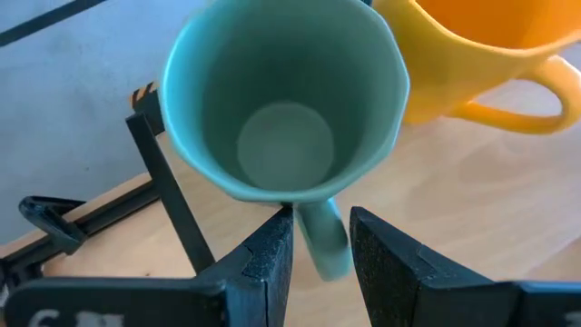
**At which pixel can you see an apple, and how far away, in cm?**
not in this picture

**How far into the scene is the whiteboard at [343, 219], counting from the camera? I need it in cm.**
whiteboard not visible

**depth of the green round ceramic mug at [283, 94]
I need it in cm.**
15.1 cm

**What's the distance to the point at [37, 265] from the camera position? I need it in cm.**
30.9 cm

